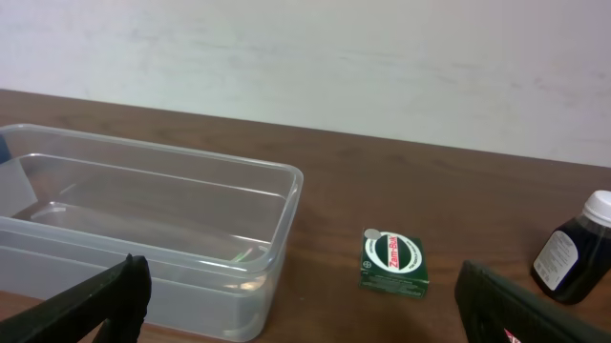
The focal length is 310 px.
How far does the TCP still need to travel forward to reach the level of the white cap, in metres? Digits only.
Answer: 0.159
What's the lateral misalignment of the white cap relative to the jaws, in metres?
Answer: right 0.256
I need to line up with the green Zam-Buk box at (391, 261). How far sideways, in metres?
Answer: right 0.085
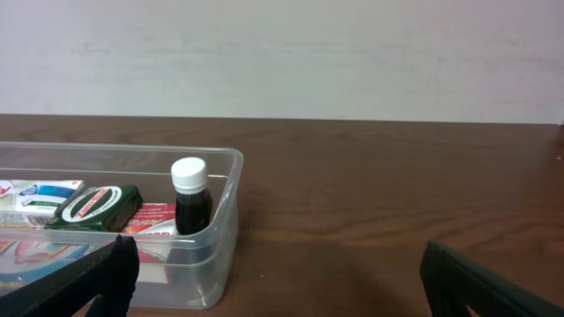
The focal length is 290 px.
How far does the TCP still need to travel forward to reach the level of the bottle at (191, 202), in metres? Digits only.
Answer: 0.133
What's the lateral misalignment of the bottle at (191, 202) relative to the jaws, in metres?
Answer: left 0.075
